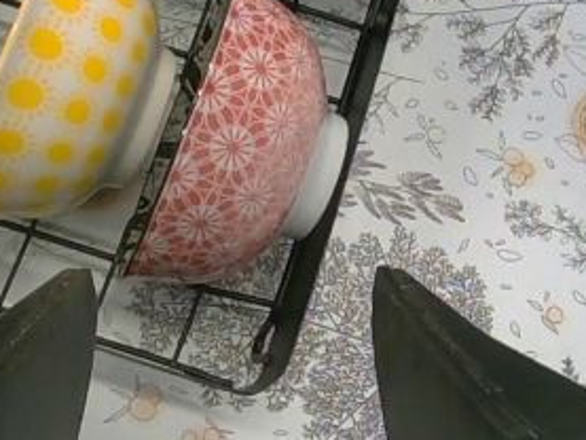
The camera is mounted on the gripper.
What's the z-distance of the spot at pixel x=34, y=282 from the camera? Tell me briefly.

34.1 cm from the camera.

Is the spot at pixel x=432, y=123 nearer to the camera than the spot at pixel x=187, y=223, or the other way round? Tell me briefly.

That would be the spot at pixel x=187, y=223.

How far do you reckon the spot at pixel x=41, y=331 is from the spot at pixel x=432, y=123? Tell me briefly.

About 29.3 cm apart.

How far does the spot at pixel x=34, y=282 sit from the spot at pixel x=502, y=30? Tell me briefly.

Just about 24.2 cm.

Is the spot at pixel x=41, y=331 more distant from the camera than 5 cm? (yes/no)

Yes

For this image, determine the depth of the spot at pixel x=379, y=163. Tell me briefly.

Somewhere near 37.3 cm.

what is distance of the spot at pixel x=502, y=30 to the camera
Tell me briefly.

Estimated at 39.4 cm.

